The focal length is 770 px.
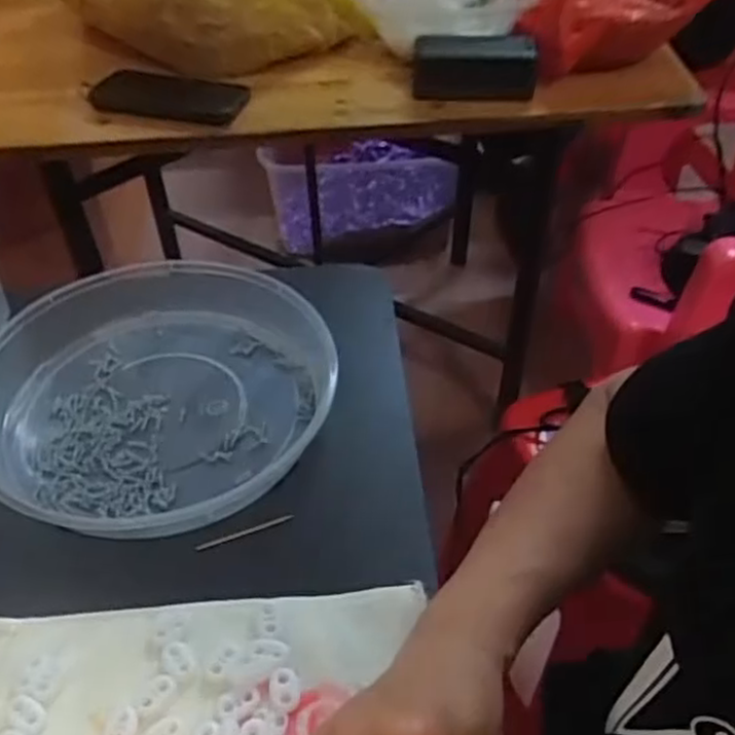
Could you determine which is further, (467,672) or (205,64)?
(205,64)

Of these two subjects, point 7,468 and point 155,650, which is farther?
point 7,468

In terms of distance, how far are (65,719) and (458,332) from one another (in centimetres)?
119.8

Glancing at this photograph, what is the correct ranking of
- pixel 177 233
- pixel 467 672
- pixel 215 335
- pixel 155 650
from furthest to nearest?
pixel 177 233 > pixel 215 335 > pixel 155 650 > pixel 467 672

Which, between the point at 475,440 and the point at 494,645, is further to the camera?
the point at 475,440

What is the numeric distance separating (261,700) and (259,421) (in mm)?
191

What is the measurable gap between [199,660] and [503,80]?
27.74 inches

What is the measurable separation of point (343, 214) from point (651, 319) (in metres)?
0.923

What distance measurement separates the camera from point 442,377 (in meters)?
1.675

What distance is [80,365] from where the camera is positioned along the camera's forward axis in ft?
1.830

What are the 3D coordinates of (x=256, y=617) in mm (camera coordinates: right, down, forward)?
(-60, 134, 405)

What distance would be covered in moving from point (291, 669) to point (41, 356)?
303mm

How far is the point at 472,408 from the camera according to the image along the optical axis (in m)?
1.694

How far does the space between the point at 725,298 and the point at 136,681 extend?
0.986m

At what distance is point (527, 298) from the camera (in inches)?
57.74

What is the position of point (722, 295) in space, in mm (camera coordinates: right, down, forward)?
(501, -100, 1102)

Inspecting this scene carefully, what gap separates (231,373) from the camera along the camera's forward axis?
1.800ft

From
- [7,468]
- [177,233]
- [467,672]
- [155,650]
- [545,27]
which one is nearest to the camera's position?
[467,672]

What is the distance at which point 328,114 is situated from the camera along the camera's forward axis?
87.1cm

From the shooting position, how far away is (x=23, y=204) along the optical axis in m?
1.161

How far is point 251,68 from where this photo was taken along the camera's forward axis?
3.060ft

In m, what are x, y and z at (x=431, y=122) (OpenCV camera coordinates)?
(0.069, -0.263, 0.857)

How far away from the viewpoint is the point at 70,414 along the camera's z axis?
0.520 metres
